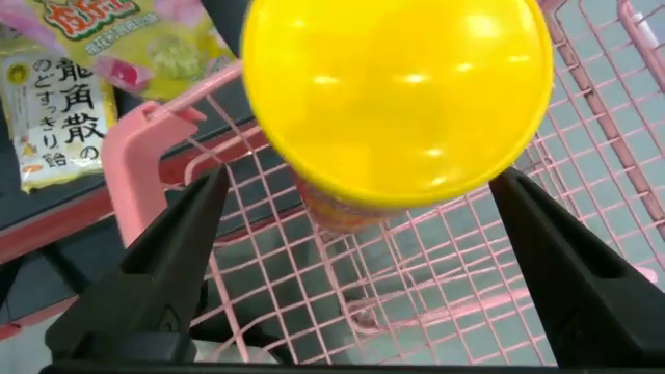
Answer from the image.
1. depth from camera for the surface at (35, 80)
Give it in inches. Reply in plain English.
Measured from the camera, the surface at (35, 80) is 15.5 inches away.
2. What is the distance between the camera and the surface at (127, 140) (inches)? Reply in plain English.
The surface at (127, 140) is at a depth of 6.6 inches.
3. In this picture, how far from the camera is the surface at (145, 67) (inches)? Reply in plain English.
The surface at (145, 67) appears at a camera distance of 13.4 inches.
4. From the camera's point of view, is the surface at (25, 152) more than 6 inches away?
Yes.
5. Which object, the surface at (75, 213) or the surface at (135, 163), has more distance to the camera? Reply in plain English.
Given the surface at (75, 213) and the surface at (135, 163), the farther one from the lens is the surface at (75, 213).
6. What's the depth to the surface at (137, 151) (inches)? Reply in plain English.
The surface at (137, 151) is at a depth of 6.8 inches.
